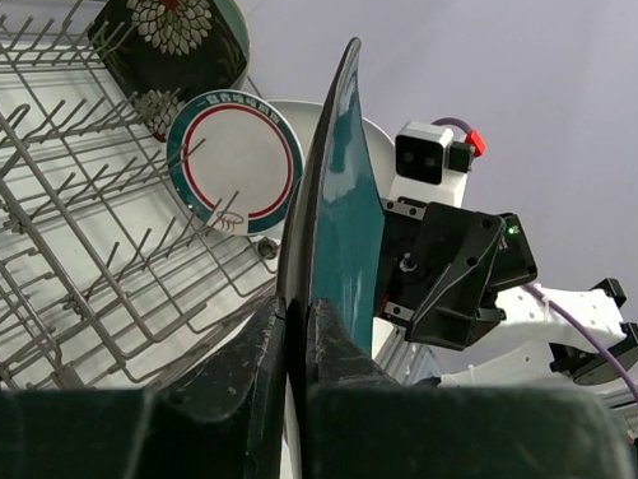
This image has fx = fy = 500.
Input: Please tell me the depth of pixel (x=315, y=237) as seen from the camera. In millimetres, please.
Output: 151 millimetres
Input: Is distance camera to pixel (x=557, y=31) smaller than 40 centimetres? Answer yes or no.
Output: No
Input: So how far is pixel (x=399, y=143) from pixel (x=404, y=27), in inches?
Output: 24.0 inches
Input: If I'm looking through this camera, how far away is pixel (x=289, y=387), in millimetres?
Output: 125 millimetres
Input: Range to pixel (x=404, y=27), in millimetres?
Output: 923 millimetres
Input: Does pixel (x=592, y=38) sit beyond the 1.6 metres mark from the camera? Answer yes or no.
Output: No
